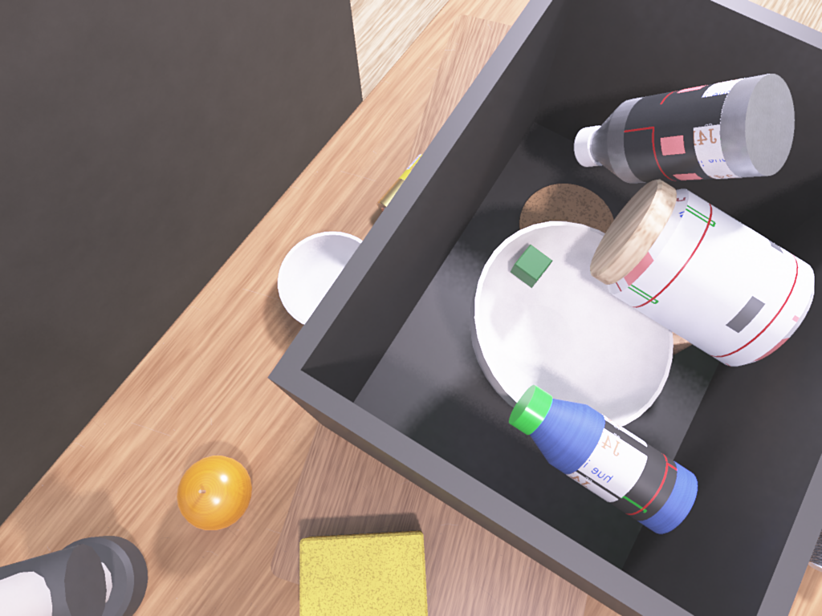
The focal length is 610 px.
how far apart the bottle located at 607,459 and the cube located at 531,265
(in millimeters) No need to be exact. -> 157 mm
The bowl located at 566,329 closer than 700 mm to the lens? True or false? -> true
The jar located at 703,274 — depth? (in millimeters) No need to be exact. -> 391 mm or so.
